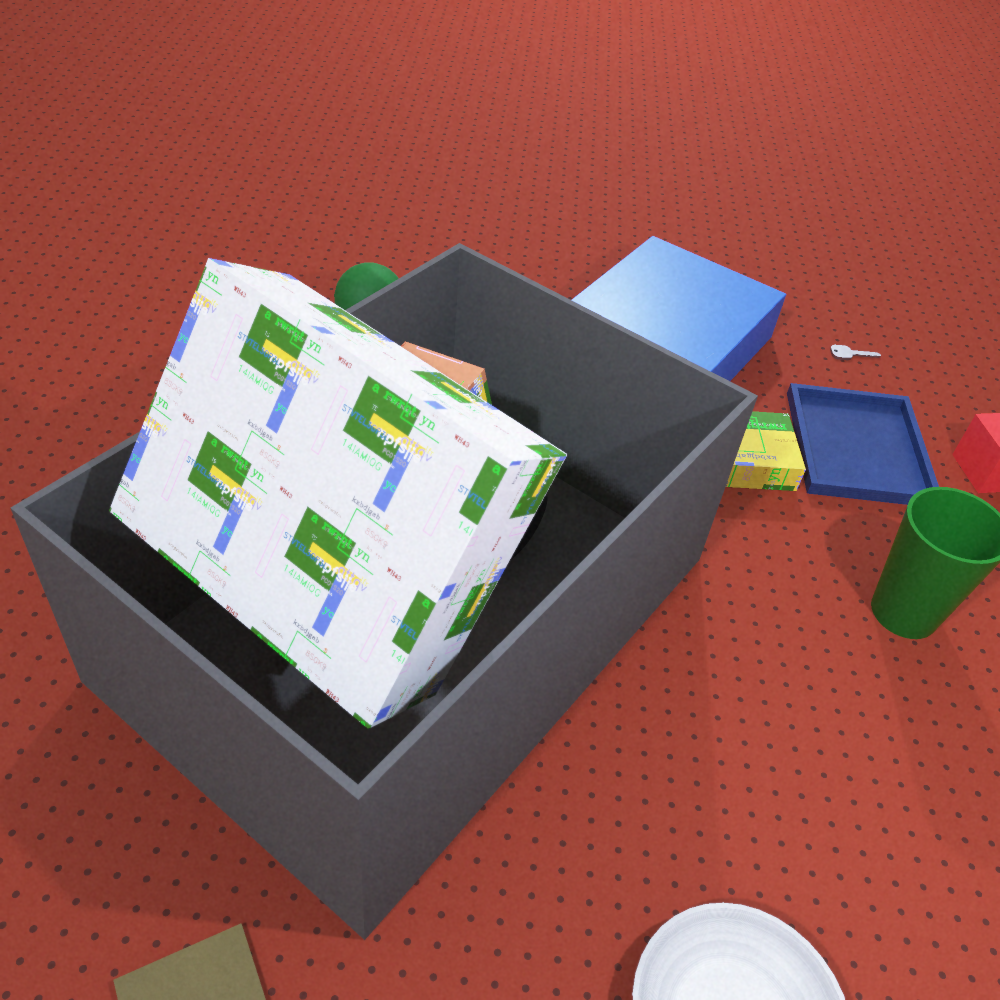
Where along the depth axis is the key at (848, 353), counting from the camera in mm? No need to be exact. 977 mm
What's the depth to the box at (329, 487) in mm? No need to be exact. 476 mm
Tell me by how much the tray at (859, 444) is farther from the camera than the cup at (929, 571). [mm] No need to be exact. 205 mm
I want to know how far the spot at pixel (673, 764) is from the camera. [mm] No need to be exact. 646 mm
please estimate depth for the spot at pixel (630, 365)
[mm] No need to be exact. 701 mm
Which has the larger distance to the camera, the spot at pixel (551, 792) or the spot at pixel (441, 705)? the spot at pixel (551, 792)
